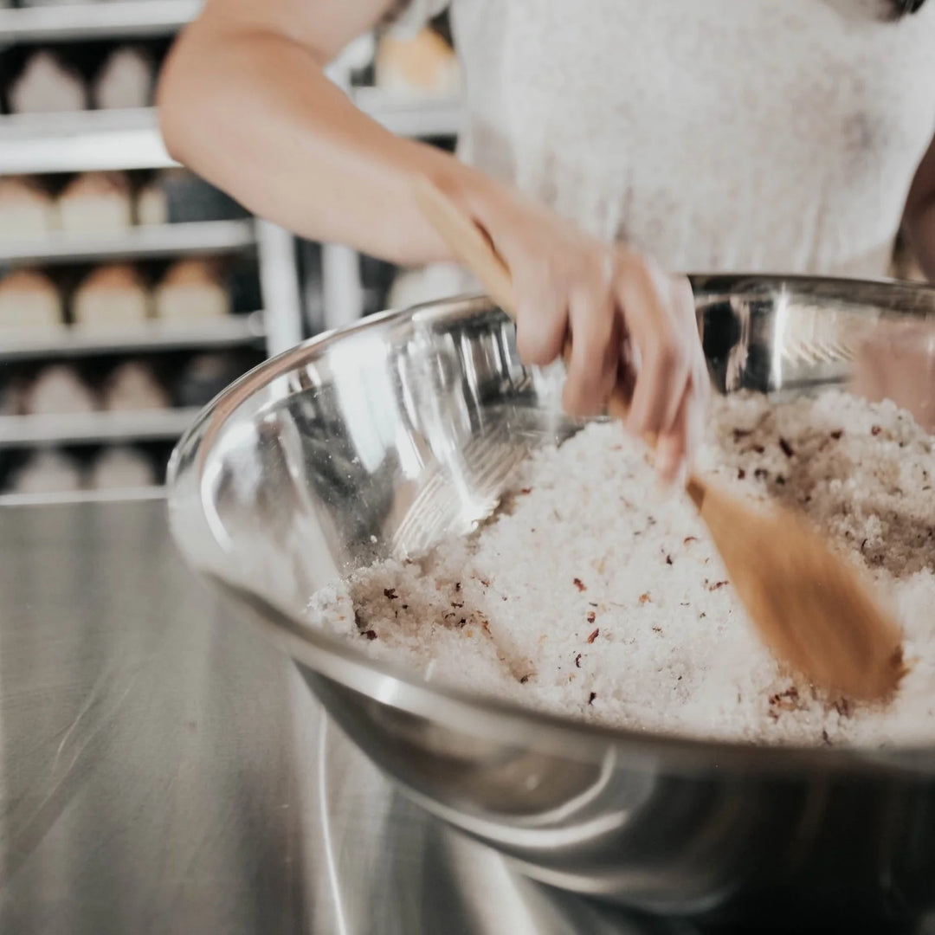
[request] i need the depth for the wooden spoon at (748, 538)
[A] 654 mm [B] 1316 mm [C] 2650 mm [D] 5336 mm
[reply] [A] 654 mm
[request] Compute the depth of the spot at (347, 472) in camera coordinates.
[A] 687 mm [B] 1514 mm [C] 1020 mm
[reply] [A] 687 mm
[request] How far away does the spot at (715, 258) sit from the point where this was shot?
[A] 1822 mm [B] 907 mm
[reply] [B] 907 mm
